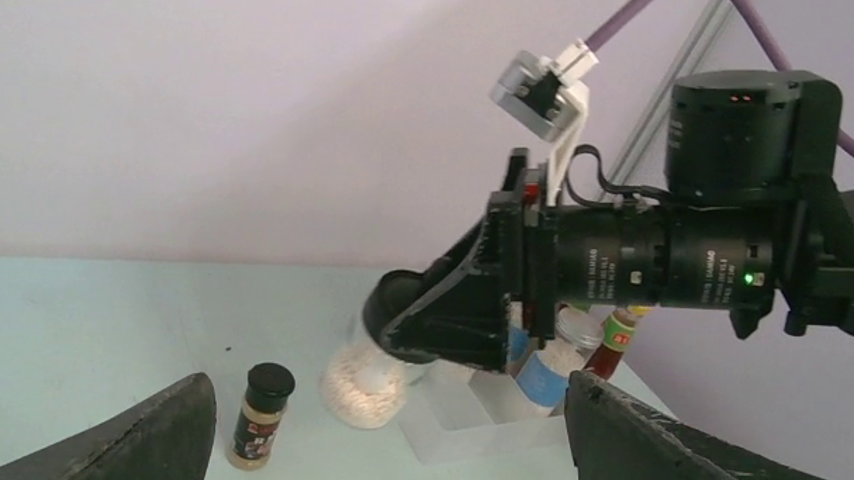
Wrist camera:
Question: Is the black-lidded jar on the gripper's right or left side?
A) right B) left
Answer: B)

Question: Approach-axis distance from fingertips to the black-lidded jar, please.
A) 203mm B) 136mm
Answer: A)

